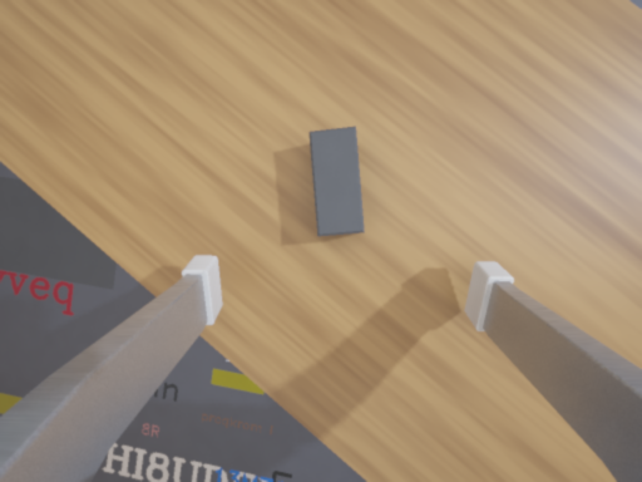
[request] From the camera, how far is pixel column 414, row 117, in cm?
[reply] approximately 16.7 cm
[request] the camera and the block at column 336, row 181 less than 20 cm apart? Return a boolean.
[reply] true
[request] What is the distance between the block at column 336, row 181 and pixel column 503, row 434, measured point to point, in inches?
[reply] approximately 5.7 in
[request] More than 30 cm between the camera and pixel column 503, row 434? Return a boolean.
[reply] false
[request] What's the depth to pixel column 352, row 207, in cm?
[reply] approximately 15.1 cm
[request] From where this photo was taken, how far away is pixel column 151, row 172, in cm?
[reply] approximately 18.2 cm
